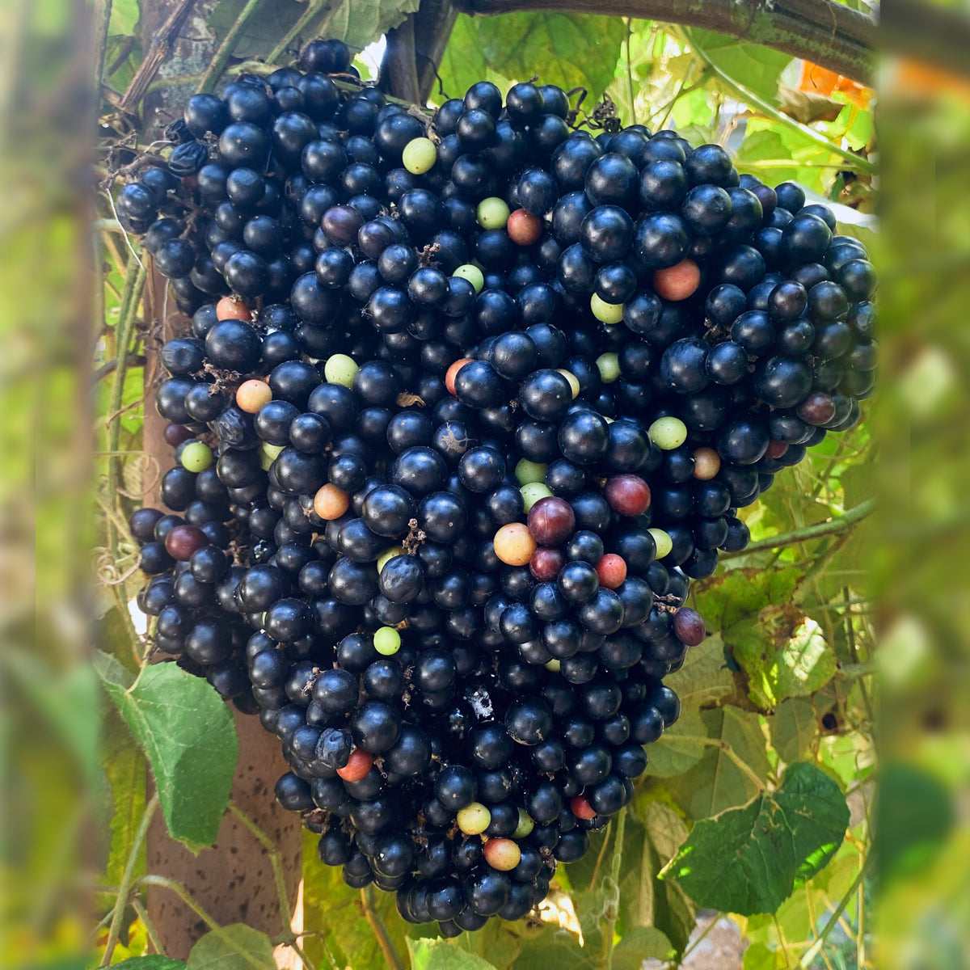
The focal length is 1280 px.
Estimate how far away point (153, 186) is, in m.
0.443
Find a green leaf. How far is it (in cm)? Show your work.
Location: (179, 742)
Edges: (99, 651), (217, 831)
Size in pixels = √((217 − 99)² + (831 − 651)²) = 215 px
Real size ≈ 7.4 cm
Distance from the camera = focal length × real size ÷ size in pixels = 1280 × 7.4 ÷ 215 = 44.1 cm
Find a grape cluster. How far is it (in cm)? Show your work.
Location: (470, 448)
Edges: (409, 917), (511, 88)
Size in pixels = √((511 − 409)² + (917 − 88)²) = 835 px
Real size ≈ 27.7 cm
Distance from the camera = focal length × real size ÷ size in pixels = 1280 × 27.7 ÷ 835 = 42.5 cm
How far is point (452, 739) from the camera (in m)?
0.430
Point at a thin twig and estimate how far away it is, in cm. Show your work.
Location: (780, 115)
Edges: (685, 42), (875, 174)
Size in pixels = √((875 − 685)² + (174 − 42)²) = 231 px
Real size ≈ 10.6 cm
Distance from the camera = focal length × real size ÷ size in pixels = 1280 × 10.6 ÷ 231 = 58.7 cm
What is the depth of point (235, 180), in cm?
43.3
